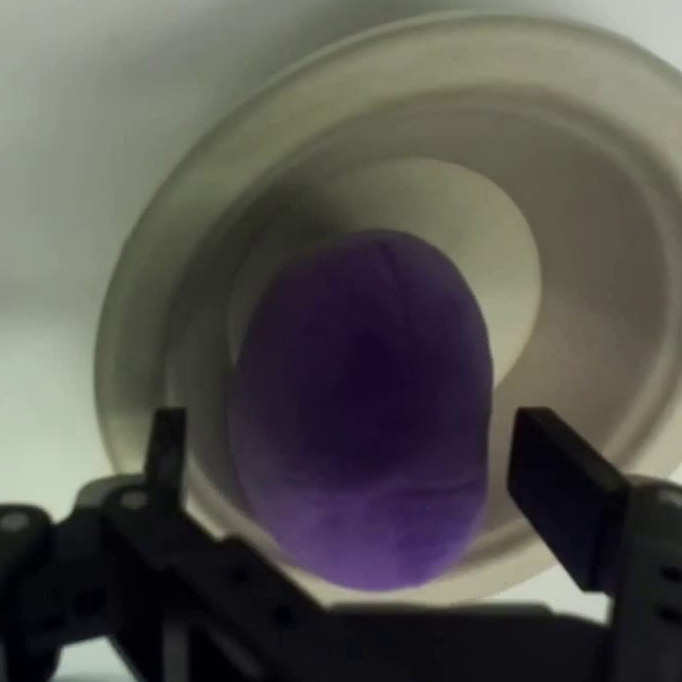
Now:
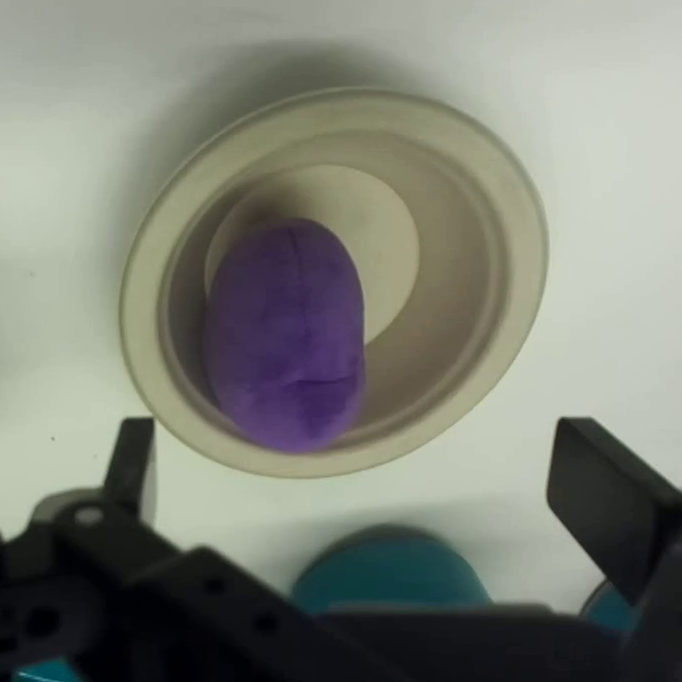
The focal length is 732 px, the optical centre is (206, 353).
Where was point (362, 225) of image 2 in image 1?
[461, 250]
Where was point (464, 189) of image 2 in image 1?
[643, 189]
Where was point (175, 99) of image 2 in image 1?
[194, 46]
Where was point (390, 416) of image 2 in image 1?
[492, 529]
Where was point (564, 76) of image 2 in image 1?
out of view
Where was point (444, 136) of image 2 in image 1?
[631, 97]
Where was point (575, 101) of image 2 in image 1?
out of view
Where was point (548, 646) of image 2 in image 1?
on the gripper
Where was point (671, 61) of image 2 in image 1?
out of view
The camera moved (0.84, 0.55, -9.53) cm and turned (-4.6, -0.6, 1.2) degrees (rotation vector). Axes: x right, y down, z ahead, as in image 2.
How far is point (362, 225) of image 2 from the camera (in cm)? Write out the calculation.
Same point in image 1: (461, 250)
Lens distortion: small
With the camera's turn undone = (461, 250) rotated by (4.6, 0.6, -1.2) degrees = (471, 183)
Parallax in x = 471 − 362 = 109 px
Pixels from centre = 471 − 206 = 265 px
Depth = (focal length × move right − pixels from centre × move ahead) ÷ parallax = (732 × 0.84 − 265 × (-9.53)) ÷ 109 = (614.88 − (-2525.45)) ÷ 109 = 3140.33 ÷ 109 = 28.8 cm
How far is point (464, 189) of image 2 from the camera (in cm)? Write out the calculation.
Same point in image 1: (643, 189)
Lens distortion: small
With the camera's turn undone = (643, 189) rotated by (4.6, 0.6, -1.2) degrees = (659, 115)
Parallax in x = 659 − 464 = 195 px
Pixels from centre = 659 − 206 = 453 px
Depth = (focal length × move right − pixels from centre × move ahead) ÷ parallax = (732 × 0.84 − 453 × (-9.53)) ÷ 195 = (614.88 − (-4317.09)) ÷ 195 = 4931.97 ÷ 195 = 25.3 cm
